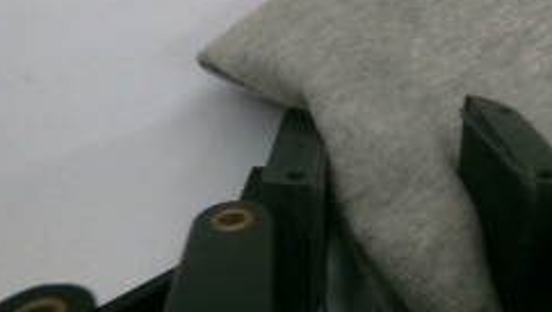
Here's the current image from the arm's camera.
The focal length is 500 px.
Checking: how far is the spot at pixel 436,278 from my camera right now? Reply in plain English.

I'd estimate 7.0 cm.

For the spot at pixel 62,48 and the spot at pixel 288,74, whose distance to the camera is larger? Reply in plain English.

It's the spot at pixel 62,48.

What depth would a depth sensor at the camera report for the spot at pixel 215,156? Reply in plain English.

Estimated at 11.5 cm.

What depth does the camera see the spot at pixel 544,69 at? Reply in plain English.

That's 9.2 cm.

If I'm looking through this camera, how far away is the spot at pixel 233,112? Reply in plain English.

11.8 cm or so.

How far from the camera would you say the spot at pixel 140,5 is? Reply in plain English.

Close to 12.6 cm.

